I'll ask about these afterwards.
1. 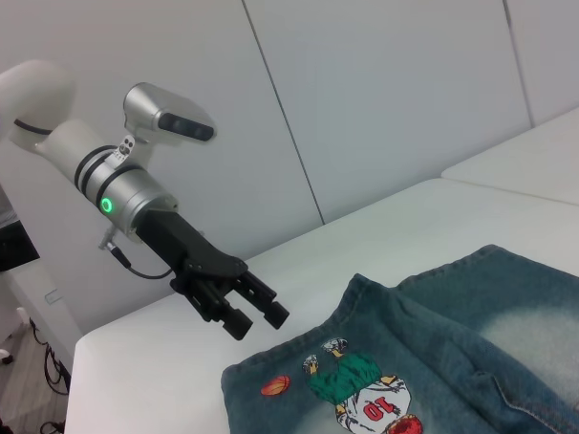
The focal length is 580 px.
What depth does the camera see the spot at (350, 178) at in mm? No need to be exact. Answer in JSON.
{"result_mm": 892}
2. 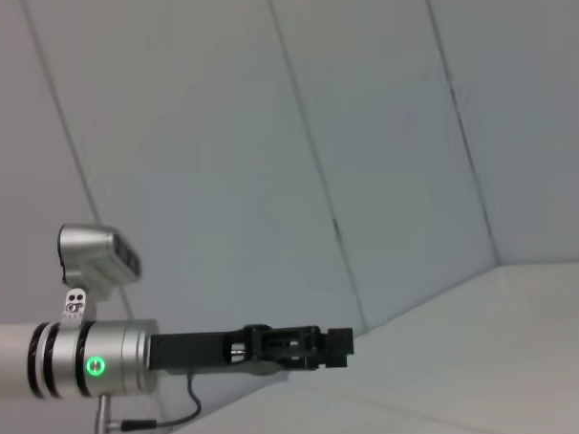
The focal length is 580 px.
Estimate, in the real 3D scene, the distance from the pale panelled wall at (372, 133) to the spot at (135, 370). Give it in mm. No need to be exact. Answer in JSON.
{"result_mm": 675}
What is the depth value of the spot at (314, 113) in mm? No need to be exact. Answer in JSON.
{"result_mm": 981}
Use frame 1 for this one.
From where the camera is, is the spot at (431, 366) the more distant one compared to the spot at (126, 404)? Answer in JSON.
{"result": false}
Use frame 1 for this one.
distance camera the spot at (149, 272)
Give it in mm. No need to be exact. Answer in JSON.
{"result_mm": 850}
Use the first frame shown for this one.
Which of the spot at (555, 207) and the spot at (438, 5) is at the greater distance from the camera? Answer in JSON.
{"result": "spot at (438, 5)"}
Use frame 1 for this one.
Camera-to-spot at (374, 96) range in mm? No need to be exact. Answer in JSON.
{"result_mm": 865}
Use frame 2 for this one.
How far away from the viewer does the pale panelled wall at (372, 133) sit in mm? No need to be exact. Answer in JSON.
{"result_mm": 1037}
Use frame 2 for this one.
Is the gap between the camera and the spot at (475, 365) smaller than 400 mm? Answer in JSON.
{"result": false}
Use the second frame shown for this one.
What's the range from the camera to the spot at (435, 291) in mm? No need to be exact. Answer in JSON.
{"result_mm": 1103}
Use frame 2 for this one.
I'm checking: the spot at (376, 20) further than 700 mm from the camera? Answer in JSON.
{"result": true}
